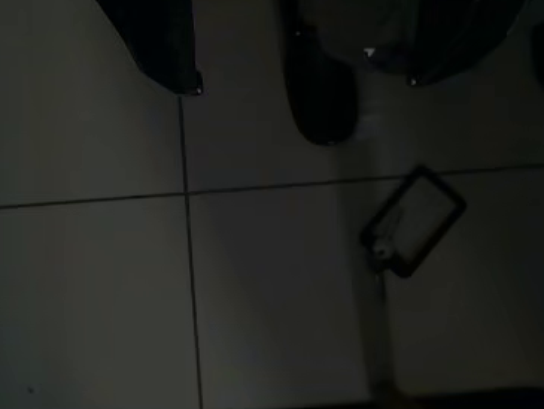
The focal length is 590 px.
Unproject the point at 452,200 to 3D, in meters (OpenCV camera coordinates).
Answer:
(0.188, -0.005, 0.622)

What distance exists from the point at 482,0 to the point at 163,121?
0.558 m

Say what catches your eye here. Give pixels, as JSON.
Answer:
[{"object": "tiled floor", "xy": [49, 281]}]

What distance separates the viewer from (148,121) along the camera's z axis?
616 millimetres

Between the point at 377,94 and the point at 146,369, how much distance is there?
374mm

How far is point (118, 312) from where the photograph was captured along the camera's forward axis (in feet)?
2.037

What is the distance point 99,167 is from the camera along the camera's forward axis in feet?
2.021

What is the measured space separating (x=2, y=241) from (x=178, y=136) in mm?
214

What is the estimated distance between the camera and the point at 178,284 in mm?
622

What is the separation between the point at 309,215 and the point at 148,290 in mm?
185

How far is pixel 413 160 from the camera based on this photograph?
622mm

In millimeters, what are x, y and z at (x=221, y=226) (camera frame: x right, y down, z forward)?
(-53, 22, 621)

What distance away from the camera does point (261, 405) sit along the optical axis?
2.040 ft

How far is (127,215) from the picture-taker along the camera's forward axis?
0.618 metres

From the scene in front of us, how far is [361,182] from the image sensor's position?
0.621 metres
